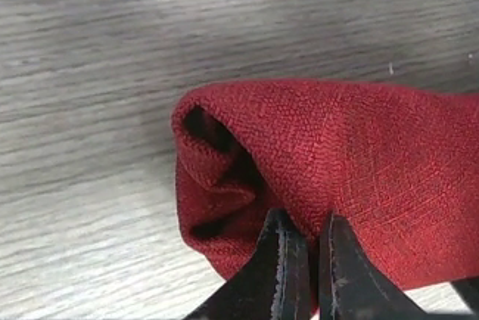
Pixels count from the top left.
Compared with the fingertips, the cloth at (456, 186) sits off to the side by 0.04 metres right.
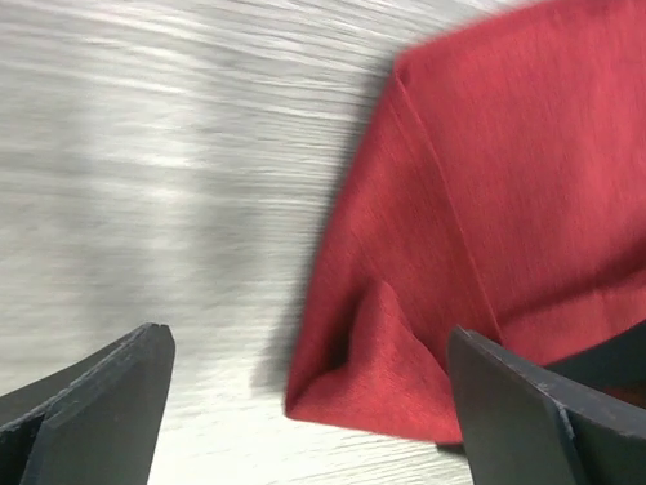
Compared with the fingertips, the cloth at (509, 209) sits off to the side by 0.10 metres right.
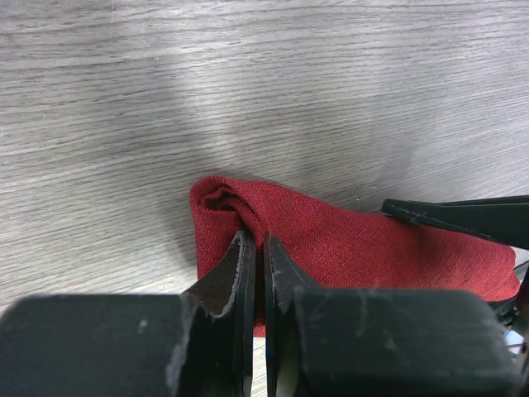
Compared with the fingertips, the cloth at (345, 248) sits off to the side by 0.04 metres right.
